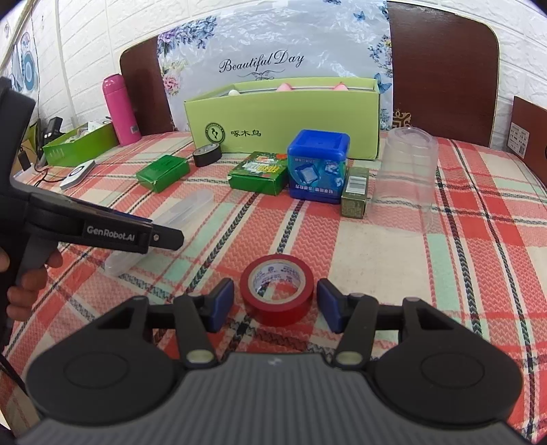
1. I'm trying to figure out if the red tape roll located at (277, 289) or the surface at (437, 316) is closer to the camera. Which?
The nearer one is the surface at (437, 316).
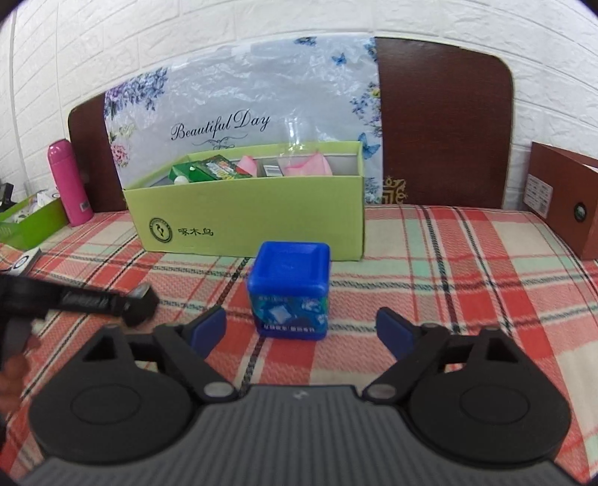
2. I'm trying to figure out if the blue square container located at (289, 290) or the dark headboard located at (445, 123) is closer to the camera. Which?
The nearer one is the blue square container.
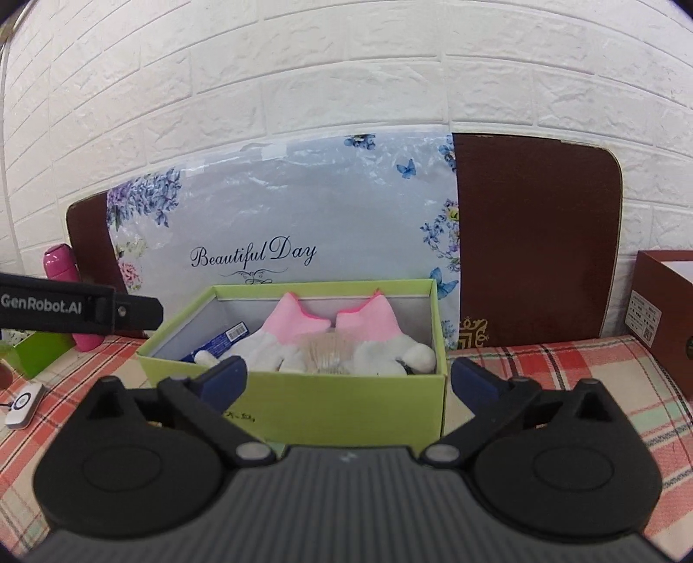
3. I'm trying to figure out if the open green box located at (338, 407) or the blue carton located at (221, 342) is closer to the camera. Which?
The nearer one is the open green box.
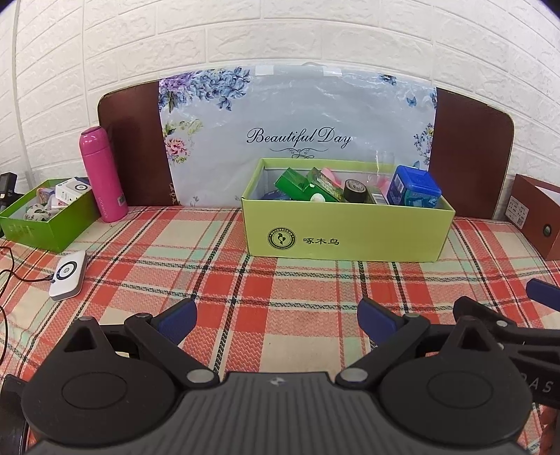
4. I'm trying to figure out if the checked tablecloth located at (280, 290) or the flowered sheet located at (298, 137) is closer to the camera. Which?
The nearer one is the checked tablecloth.
